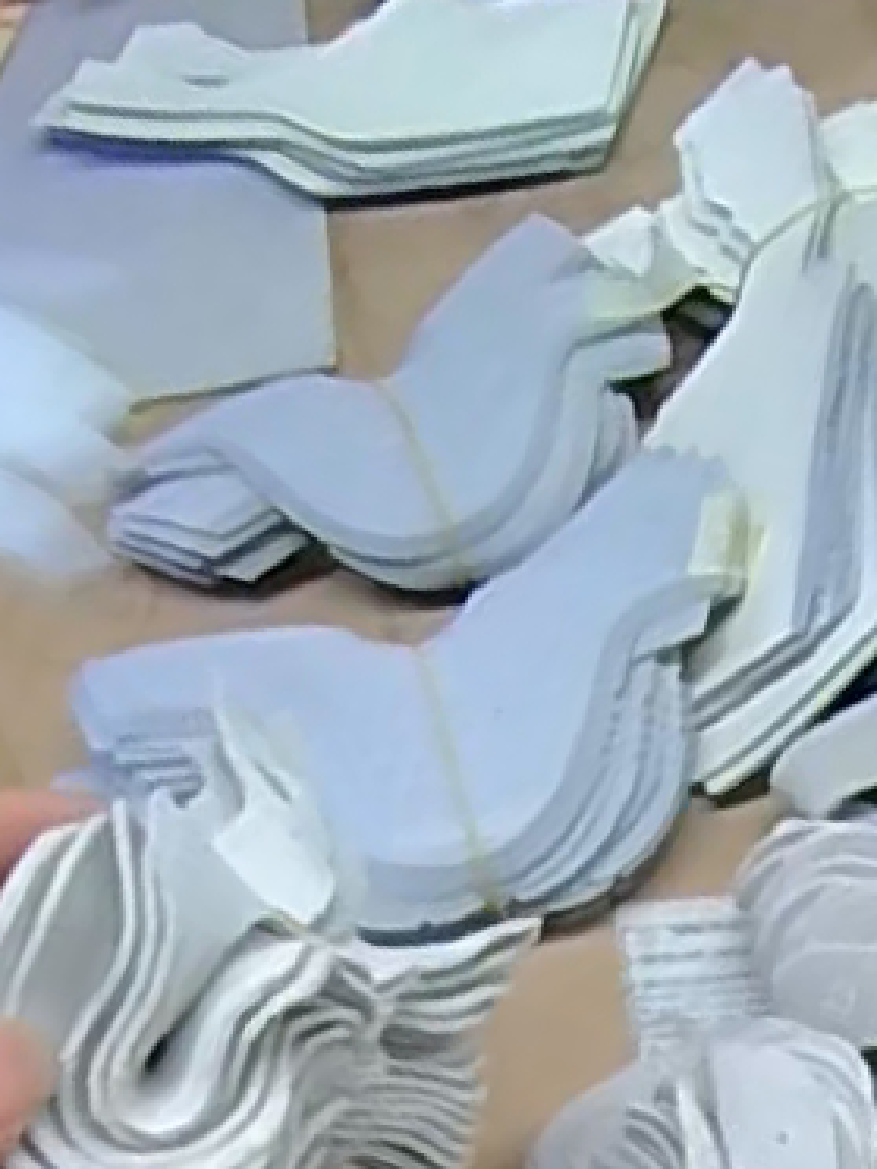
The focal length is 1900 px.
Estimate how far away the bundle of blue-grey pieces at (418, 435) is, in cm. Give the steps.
Edge pixels: (147, 567), (627, 282)
Physical size: about 16.4 cm
Size in pixels = sqrt((627 - 147)^2 + (567 - 282)^2) = 558 px
Distance = focal length * physical size / size in pixels = 1900 * 16.4 / 558 = 55.8 cm
